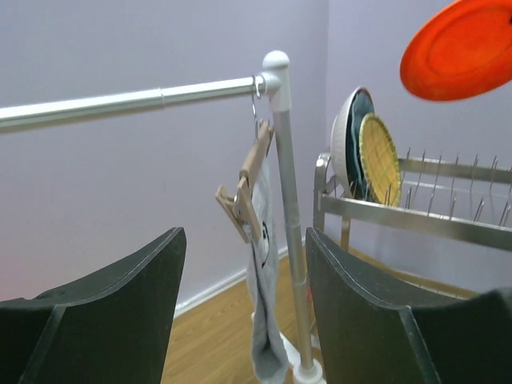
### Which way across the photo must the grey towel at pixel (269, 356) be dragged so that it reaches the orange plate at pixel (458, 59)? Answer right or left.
right

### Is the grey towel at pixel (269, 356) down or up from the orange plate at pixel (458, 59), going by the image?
down

